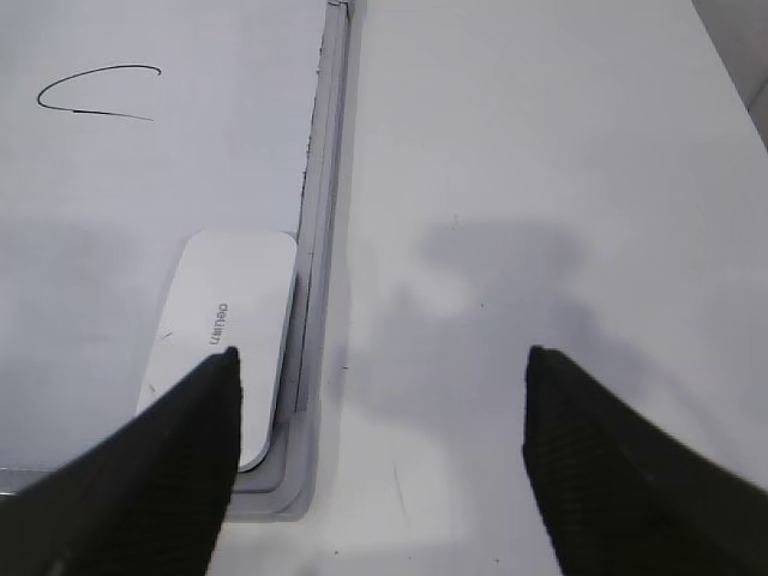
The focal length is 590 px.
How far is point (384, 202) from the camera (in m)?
0.398
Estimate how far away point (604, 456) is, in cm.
8.4
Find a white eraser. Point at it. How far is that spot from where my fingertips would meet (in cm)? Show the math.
Where the fingertips would meet: pixel (381, 389), depth ~ 12.1 cm
White eraser: pixel (231, 294), depth ~ 30.4 cm
Forward = object depth - fingertip depth = 30.4 - 12.1 = 18.3 cm
Right of the fingertips ~ -7.9 cm
Down from the fingertips ~ -1.1 cm
Total distance = sqrt(forward**2 + right**2 + down**2) = sqrt(18.3**2 + (-7.9)**2 + (-1.1)**2) = 20.0 cm
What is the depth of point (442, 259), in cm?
37.2
